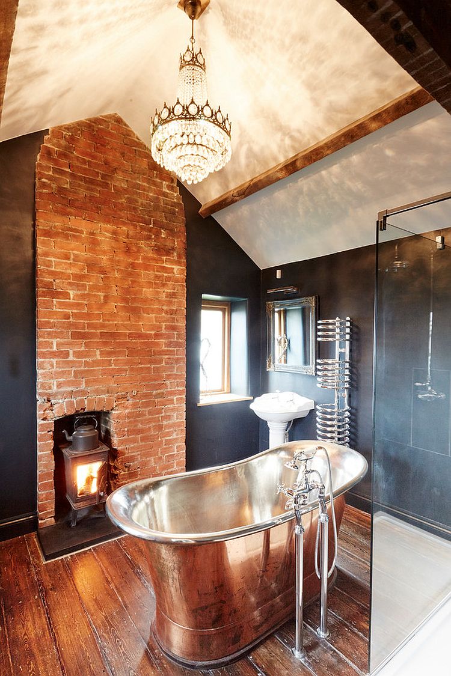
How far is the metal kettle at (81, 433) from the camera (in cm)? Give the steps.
Endpoints: (63, 433), (98, 433)
True span ≈ 27.7 cm
Apparent span = 98 - 63 = 35 px
Focal length ≈ 360 px
Depth = focal length × true span / apparent span = 360 × 27.7 / 35 = 284.9 cm
